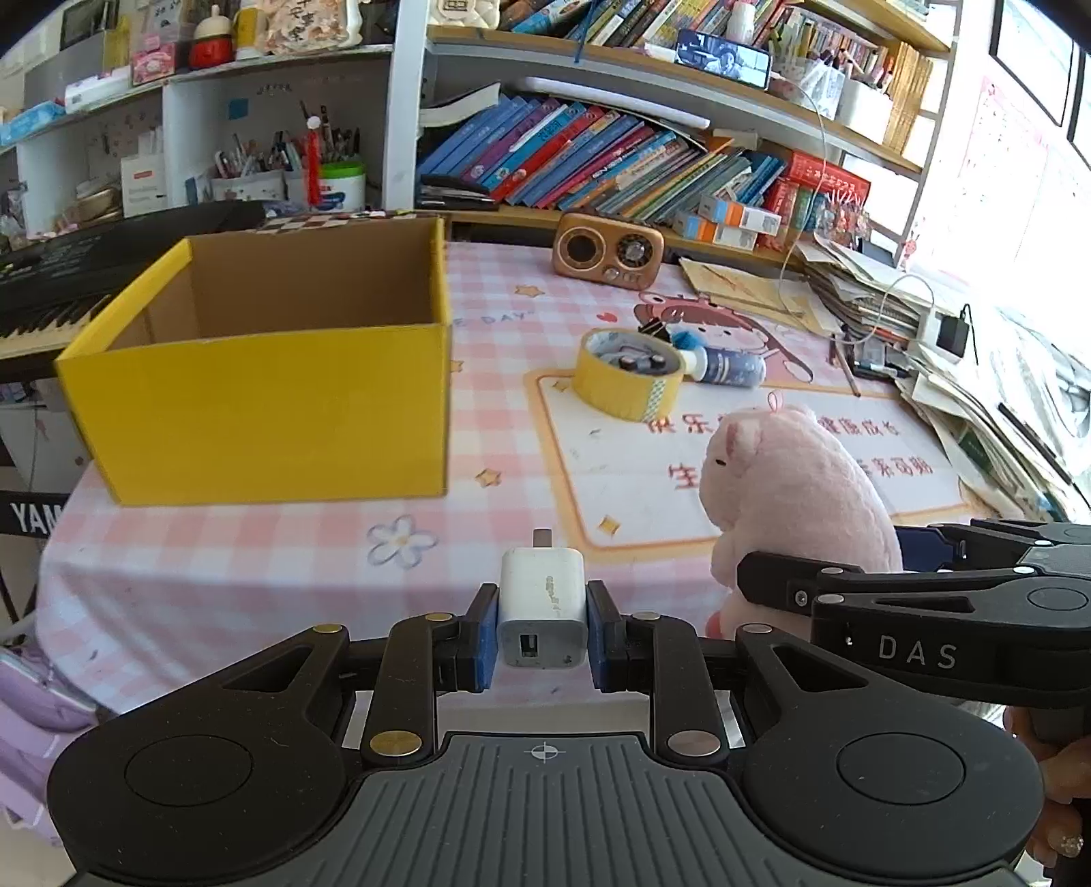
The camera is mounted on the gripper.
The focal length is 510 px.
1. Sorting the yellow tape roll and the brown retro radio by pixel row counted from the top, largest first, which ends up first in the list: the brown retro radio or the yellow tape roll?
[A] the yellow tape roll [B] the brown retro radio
A
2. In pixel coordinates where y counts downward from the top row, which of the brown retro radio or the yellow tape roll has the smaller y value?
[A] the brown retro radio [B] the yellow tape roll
A
